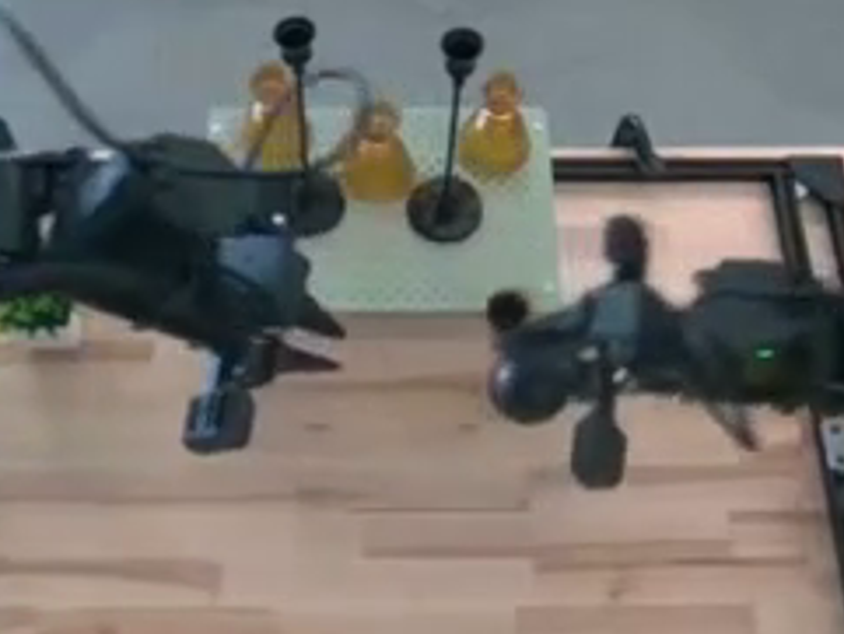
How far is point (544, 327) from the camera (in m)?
0.804
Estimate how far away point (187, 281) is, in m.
0.670
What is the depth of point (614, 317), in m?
0.718
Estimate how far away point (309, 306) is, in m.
0.746
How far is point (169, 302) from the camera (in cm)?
66.3
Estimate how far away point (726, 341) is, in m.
0.682
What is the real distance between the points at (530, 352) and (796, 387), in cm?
17.9
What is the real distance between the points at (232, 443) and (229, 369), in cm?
5.5
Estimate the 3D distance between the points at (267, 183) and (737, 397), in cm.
34.3
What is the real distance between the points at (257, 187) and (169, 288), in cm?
10.1
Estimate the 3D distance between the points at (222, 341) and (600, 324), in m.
0.244
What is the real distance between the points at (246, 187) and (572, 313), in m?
0.247
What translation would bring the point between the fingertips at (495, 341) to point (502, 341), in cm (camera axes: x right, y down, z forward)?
0.4, 0.0, -1.0
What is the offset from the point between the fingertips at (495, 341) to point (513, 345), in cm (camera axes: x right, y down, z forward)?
1.1, 0.2, -1.5
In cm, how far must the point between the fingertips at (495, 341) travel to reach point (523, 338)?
2.2
